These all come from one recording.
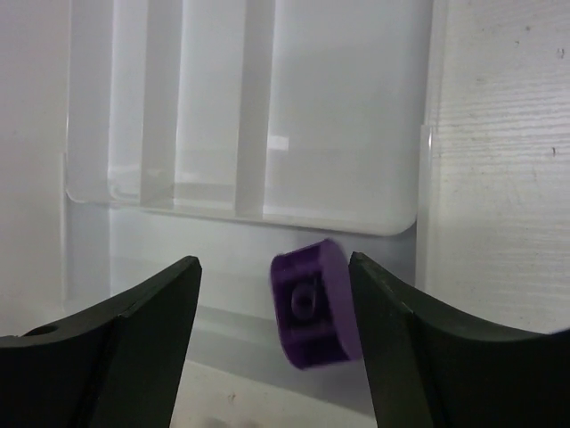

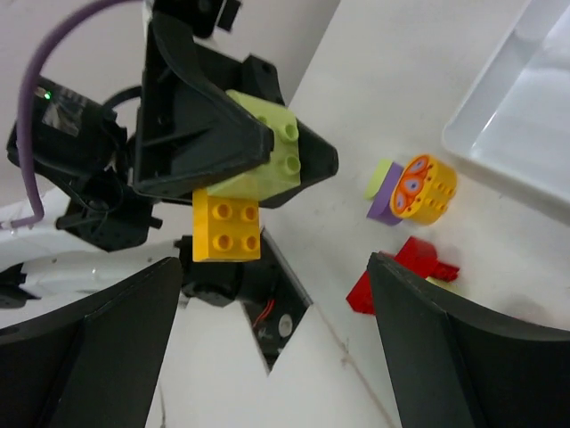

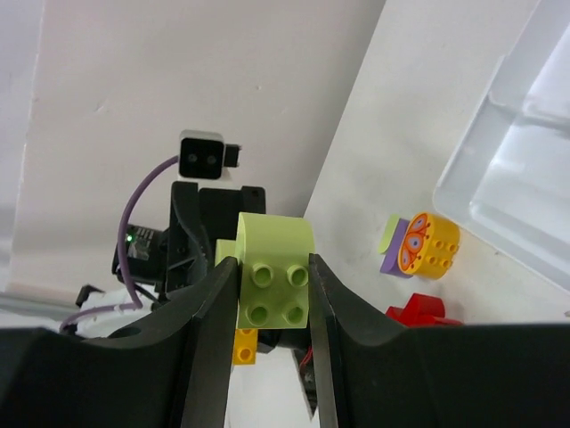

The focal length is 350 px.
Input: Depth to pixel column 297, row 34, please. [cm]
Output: approximately 67.8 cm
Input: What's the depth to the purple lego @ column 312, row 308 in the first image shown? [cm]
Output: approximately 17.7 cm
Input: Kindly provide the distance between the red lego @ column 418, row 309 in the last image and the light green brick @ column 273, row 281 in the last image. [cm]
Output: approximately 22.2 cm
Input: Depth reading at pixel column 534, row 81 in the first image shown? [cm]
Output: approximately 16.4 cm
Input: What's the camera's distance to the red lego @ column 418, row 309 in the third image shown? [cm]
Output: approximately 31.4 cm
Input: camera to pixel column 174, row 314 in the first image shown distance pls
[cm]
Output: approximately 11.6 cm
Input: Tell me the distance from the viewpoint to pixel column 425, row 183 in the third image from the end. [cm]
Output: approximately 18.3 cm
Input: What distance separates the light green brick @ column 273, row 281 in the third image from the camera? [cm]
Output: approximately 14.0 cm
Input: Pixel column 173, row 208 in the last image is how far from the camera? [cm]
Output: approximately 29.9 cm
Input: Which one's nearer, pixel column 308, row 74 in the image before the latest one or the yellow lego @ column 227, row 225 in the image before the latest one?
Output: the yellow lego @ column 227, row 225 in the image before the latest one
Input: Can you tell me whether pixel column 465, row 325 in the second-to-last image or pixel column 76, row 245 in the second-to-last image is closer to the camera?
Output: pixel column 465, row 325 in the second-to-last image
